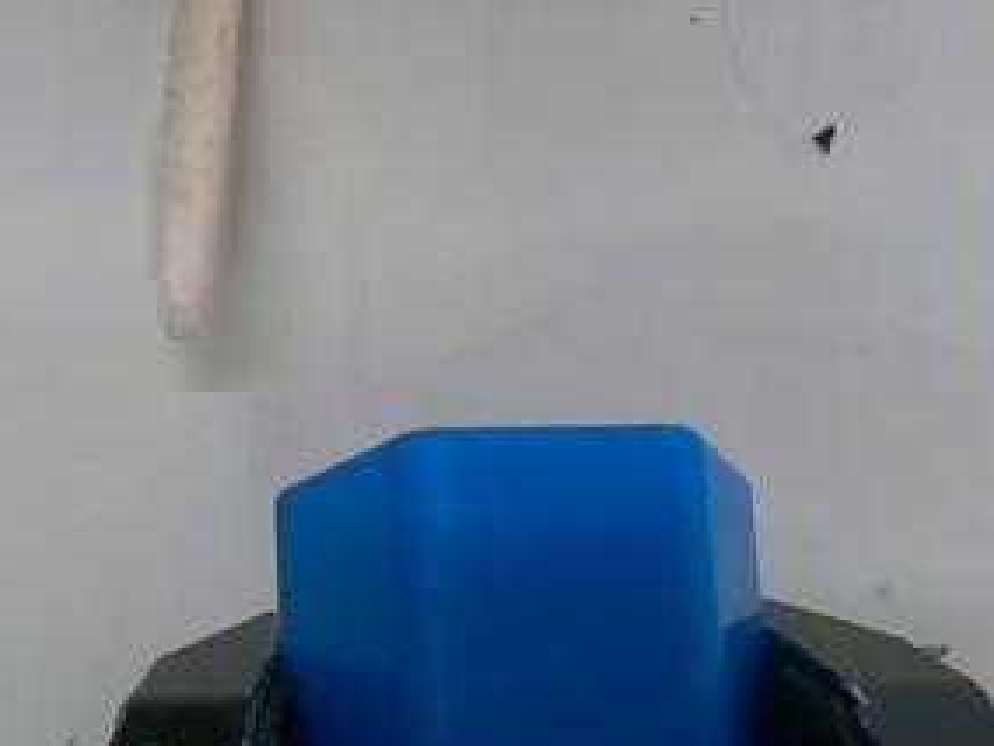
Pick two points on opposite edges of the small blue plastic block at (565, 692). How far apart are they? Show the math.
Actual size ≈ 2.8 cm
Edges: (293, 703), (754, 686)
Size in pixels = √((754 - 293)² + (703 - 686)²) = 461 px
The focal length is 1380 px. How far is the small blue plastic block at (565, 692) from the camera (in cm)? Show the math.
Distance from the camera = focal length × actual size / size in pixels = 1380 × 2.8 / 461 = 8.4 cm
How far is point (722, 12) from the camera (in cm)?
11.9
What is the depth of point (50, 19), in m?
0.117
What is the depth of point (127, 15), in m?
0.118
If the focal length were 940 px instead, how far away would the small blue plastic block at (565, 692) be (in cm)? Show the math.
Distance from the camera = focal length × actual size / size in pixels = 940 × 2.8 / 461 = 5.7 cm
